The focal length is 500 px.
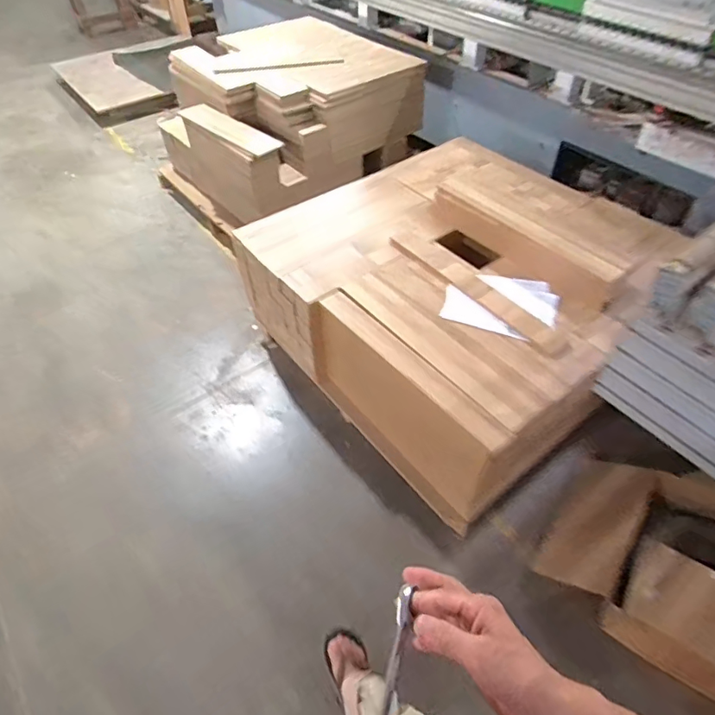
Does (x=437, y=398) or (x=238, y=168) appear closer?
(x=437, y=398)

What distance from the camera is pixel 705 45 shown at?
1953 mm

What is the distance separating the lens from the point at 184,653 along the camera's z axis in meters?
1.397

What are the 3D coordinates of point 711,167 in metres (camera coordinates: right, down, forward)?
(1.387, -0.747, 1.921)

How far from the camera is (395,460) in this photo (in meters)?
1.624

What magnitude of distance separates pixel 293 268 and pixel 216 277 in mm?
1036

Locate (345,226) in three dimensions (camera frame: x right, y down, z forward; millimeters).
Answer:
(-41, -471, 1792)

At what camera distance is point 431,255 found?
5.527 ft

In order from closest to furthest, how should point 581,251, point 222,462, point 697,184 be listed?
point 581,251
point 222,462
point 697,184

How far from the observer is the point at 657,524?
1650mm

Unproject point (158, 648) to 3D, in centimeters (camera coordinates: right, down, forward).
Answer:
(-54.2, 79.2, 139.7)

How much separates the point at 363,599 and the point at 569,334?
3.184 ft

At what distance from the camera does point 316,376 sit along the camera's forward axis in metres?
1.802

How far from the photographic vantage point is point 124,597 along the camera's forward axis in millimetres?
1490

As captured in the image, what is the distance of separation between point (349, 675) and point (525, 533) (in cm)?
70.1

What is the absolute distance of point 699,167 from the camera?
1.976 metres

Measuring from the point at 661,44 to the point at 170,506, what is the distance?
264.7 centimetres

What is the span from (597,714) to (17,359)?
2392 mm

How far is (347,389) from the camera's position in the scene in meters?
1.697

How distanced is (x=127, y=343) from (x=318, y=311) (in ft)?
3.569

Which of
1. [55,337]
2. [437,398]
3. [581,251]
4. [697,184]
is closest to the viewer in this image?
[437,398]

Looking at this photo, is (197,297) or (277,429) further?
(197,297)

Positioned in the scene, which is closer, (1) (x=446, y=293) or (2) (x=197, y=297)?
(1) (x=446, y=293)
